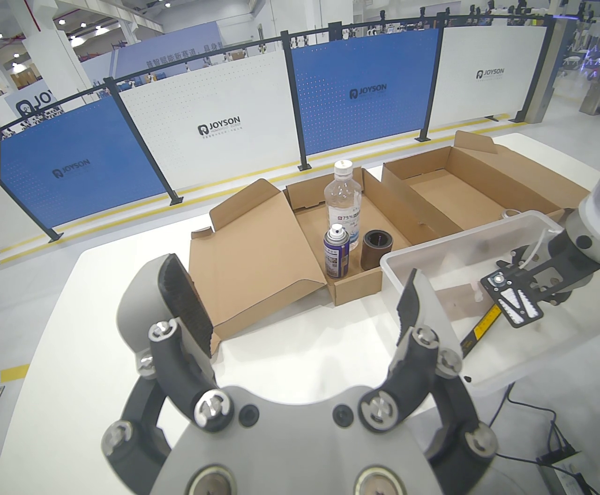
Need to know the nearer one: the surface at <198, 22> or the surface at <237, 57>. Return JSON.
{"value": "surface at <237, 57>"}
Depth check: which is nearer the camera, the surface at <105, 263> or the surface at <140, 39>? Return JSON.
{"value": "surface at <105, 263>"}
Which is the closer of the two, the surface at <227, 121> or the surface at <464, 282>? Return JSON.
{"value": "surface at <464, 282>"}
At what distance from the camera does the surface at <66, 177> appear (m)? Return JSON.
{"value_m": 2.12}
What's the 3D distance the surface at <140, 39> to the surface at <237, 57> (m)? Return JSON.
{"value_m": 1.26}
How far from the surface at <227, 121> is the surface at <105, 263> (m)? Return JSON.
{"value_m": 2.05}
